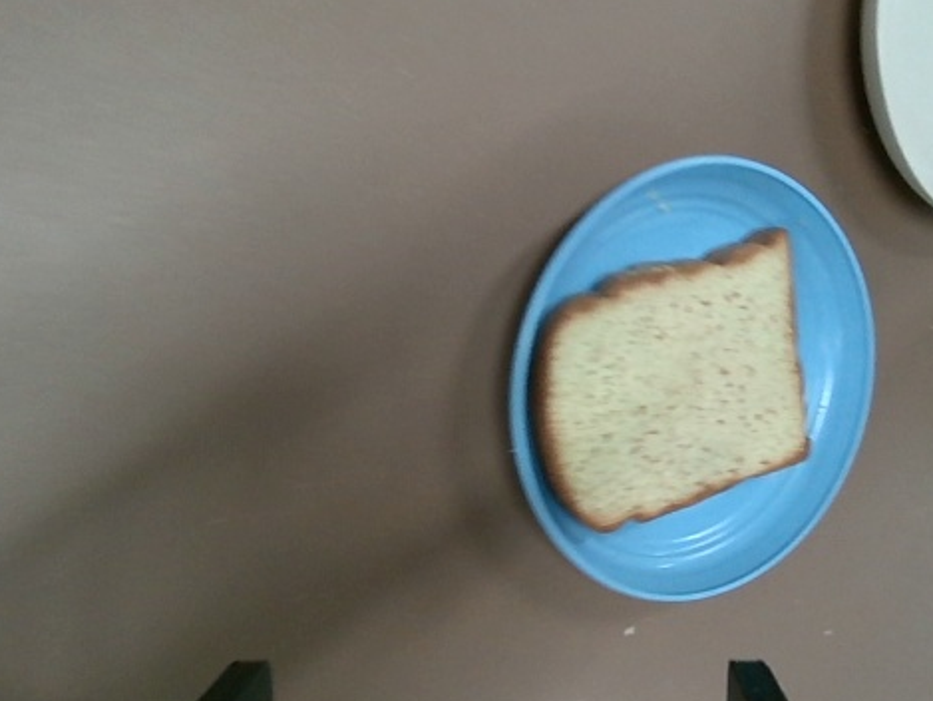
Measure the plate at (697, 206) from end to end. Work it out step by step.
Real size ≈ 19.8 cm
Opposite edges: (637, 596), (746, 160)
Apparent size = √((746 − 637)² + (596 − 160)²) = 449 px
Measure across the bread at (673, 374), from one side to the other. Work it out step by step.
Real size ≈ 10.9 cm
Opposite edges: (642, 268), (708, 494)
Apparent size = √((708 − 642)² + (494 − 268)²) = 235 px
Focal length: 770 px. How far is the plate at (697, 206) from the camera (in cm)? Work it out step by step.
Depth = focal length × real size ÷ apparent size = 770 × 19.8 ÷ 449 = 34.0 cm
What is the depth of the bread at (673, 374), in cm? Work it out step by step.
Depth = focal length × real size ÷ apparent size = 770 × 10.9 ÷ 235 = 35.7 cm
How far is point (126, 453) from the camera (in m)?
0.26
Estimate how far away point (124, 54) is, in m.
0.24
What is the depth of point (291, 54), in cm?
26.8
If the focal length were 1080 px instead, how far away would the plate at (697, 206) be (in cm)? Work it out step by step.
Depth = focal length × real size ÷ apparent size = 1080 × 19.8 ÷ 449 = 47.6 cm
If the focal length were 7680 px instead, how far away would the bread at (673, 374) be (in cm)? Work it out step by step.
Depth = focal length × real size ÷ apparent size = 7680 × 10.9 ÷ 235 = 356.2 cm
